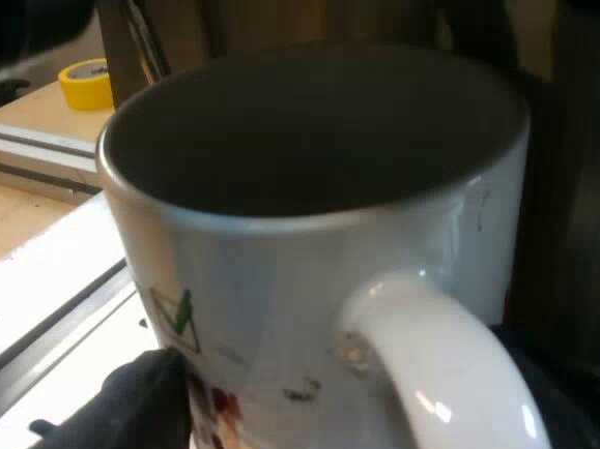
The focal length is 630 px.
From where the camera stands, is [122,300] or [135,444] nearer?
[135,444]

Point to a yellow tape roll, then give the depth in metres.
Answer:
(88, 85), 0.535 metres

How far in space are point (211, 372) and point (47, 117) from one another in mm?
491

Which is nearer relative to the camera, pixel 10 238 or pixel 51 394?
pixel 51 394

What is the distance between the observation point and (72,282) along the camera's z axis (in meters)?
0.26

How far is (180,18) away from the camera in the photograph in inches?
7.09

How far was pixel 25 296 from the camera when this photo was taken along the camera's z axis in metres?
0.26

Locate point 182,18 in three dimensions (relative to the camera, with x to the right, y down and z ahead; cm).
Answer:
(-3.2, -5.7, 18.0)

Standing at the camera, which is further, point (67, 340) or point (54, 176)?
point (54, 176)

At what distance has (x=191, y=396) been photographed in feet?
0.38

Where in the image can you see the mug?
[320, 251]

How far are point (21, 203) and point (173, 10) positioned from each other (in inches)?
11.38

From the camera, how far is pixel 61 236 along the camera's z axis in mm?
292

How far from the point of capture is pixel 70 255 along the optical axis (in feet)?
0.92

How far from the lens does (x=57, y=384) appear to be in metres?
0.21

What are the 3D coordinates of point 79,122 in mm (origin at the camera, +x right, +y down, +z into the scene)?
(-179, -83, 528)

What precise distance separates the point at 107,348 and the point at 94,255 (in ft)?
0.22

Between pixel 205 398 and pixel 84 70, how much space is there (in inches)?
19.86

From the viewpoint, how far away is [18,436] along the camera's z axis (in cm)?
19.1
